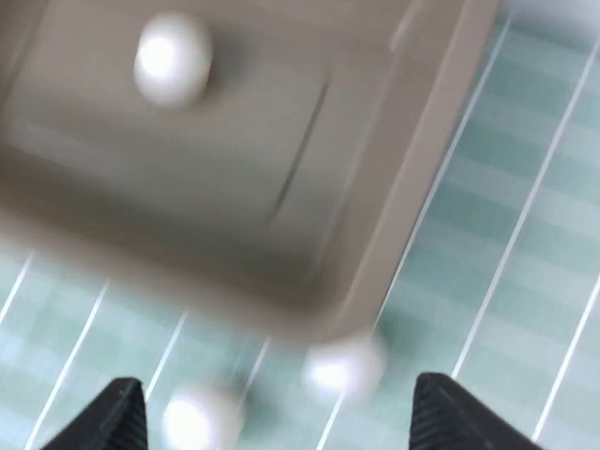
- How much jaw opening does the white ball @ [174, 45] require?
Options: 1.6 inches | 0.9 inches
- 1.6 inches
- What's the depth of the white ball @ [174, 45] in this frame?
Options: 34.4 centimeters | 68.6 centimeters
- 34.4 centimeters
